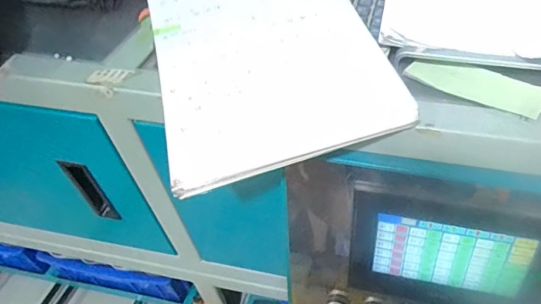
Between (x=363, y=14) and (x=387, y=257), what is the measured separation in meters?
0.268

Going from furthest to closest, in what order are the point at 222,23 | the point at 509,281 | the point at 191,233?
the point at 191,233 → the point at 222,23 → the point at 509,281

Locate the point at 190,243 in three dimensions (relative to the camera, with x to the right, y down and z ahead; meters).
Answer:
(-0.114, 0.137, 0.640)

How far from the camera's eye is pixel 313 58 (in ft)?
1.324

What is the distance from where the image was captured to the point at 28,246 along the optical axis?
32.70 inches

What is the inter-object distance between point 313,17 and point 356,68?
96mm

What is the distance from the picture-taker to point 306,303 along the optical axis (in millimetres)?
799

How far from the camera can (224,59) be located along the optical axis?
426 mm

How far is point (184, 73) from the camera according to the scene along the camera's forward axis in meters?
0.413

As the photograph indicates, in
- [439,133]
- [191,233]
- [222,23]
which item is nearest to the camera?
[439,133]

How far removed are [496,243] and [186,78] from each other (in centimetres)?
33.3

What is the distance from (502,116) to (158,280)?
2.131 ft

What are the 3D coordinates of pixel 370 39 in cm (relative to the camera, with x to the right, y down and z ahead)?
(9.9, -11.0, 40.1)

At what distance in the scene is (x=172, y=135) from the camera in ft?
1.198

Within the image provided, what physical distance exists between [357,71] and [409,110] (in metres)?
0.065

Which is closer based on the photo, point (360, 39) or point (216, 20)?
point (360, 39)

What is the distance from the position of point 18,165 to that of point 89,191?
28.4 cm

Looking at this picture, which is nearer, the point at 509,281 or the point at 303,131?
the point at 303,131

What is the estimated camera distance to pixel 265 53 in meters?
0.422

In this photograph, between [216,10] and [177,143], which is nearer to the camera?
[177,143]

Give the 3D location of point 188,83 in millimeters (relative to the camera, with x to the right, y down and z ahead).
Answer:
(-74, -63, 405)

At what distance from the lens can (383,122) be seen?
346 millimetres

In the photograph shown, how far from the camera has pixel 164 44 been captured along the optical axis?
0.451 metres
